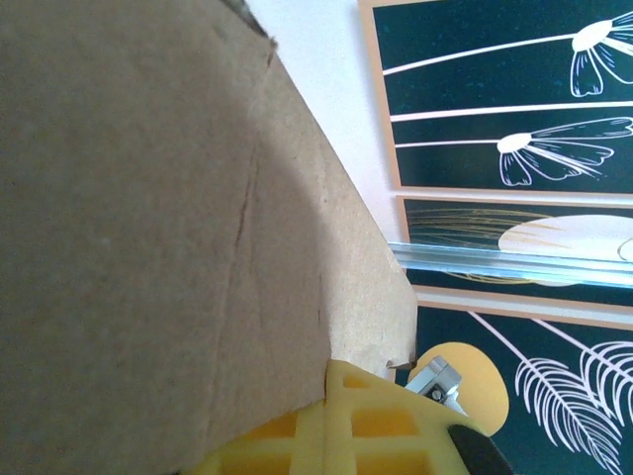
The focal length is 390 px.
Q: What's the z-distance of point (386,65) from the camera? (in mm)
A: 365 mm
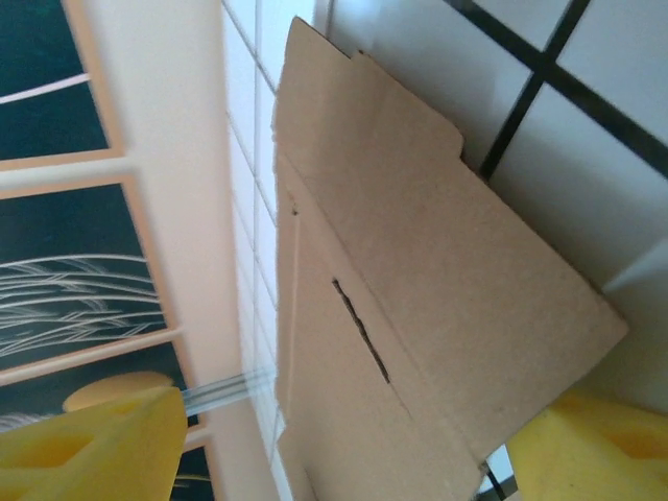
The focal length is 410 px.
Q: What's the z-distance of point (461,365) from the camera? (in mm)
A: 109 mm
